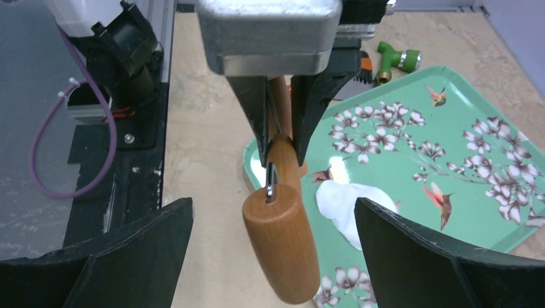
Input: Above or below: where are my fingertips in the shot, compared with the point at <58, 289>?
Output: The fingertips appear above the point at <58, 289> in the shot.
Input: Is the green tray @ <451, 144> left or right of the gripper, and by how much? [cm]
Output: 29.8 cm right, more or less.
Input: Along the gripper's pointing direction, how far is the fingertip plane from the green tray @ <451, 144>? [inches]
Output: That'd be 10.1 in.
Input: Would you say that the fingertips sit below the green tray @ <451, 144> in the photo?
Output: Yes.
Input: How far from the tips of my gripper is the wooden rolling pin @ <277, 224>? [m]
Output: The wooden rolling pin @ <277, 224> is 0.030 m away.
